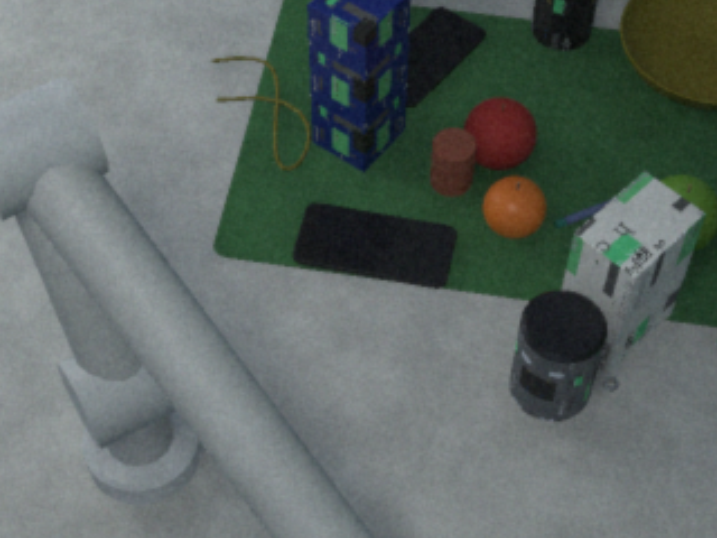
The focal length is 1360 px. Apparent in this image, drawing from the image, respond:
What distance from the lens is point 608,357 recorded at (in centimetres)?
123.8

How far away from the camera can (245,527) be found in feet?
3.85

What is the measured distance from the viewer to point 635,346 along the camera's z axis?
127.1 cm

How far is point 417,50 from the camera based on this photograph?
148.2 centimetres

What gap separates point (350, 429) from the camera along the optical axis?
122.9 cm

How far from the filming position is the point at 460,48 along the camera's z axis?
4.869 feet

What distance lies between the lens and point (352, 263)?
4.335ft

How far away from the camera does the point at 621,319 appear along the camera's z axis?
3.882ft
